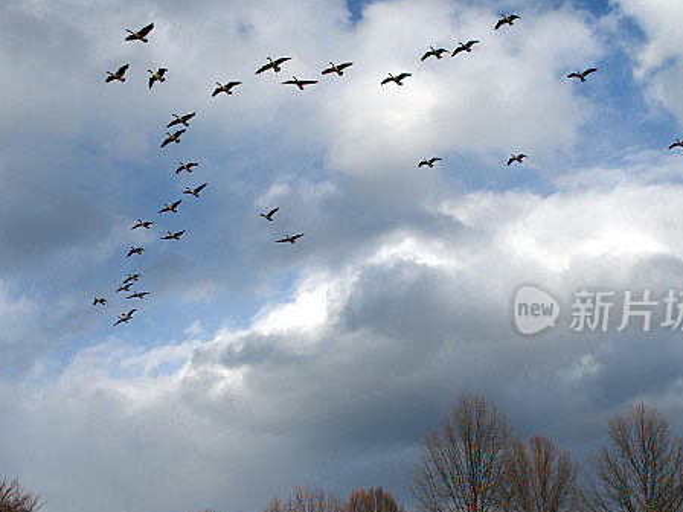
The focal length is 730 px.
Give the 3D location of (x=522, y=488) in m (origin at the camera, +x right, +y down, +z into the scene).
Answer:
(9.36, 12.28, 39.31)

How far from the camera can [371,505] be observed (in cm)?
5091

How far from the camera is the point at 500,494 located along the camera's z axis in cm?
3878

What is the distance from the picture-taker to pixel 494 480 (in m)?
39.2

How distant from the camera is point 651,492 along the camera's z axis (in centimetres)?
4051

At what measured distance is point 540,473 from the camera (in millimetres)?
39692

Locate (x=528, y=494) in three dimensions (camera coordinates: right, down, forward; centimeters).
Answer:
(960, 1250, 3901)

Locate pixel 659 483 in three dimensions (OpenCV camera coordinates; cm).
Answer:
(1668, 1221, 4077)

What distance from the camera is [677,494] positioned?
4049 centimetres

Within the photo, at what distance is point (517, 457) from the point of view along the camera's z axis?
132 feet

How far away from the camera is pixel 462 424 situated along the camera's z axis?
41232 millimetres

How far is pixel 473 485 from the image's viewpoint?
3910 centimetres
